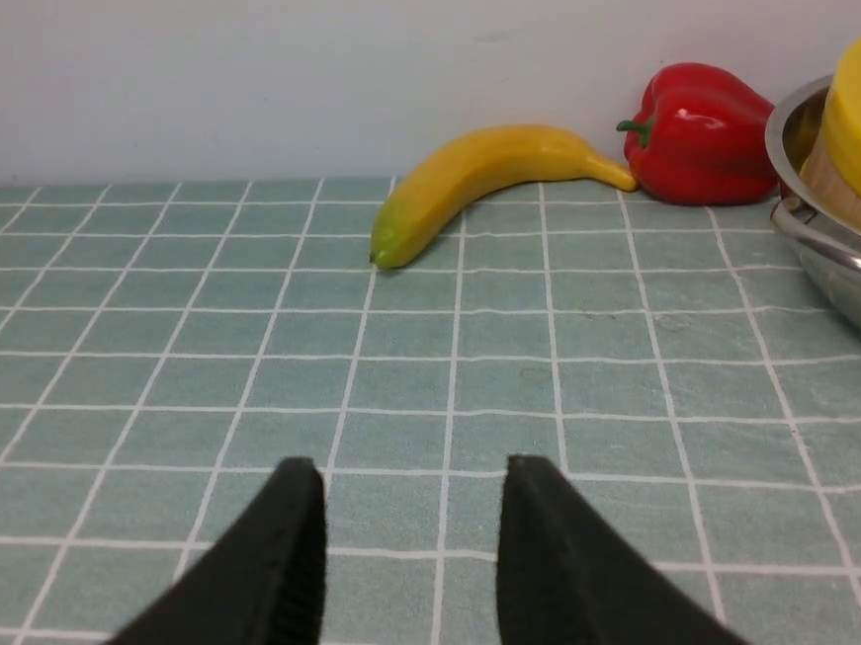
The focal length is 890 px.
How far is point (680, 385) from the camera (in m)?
0.392
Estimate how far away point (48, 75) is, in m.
0.564
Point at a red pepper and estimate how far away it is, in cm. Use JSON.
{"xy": [695, 152], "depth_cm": 49.4}
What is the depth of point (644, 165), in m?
0.517
